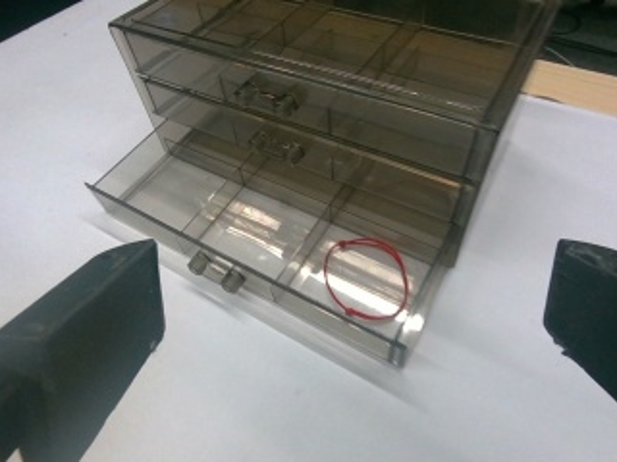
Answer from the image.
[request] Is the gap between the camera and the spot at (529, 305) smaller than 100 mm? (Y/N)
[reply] N
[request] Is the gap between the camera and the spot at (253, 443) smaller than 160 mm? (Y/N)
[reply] N
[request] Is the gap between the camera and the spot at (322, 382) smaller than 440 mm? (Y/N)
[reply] Y
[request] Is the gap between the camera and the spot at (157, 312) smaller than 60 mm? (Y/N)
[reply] N
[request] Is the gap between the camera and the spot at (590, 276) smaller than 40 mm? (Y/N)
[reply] N
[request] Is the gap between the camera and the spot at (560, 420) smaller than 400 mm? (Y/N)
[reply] Y
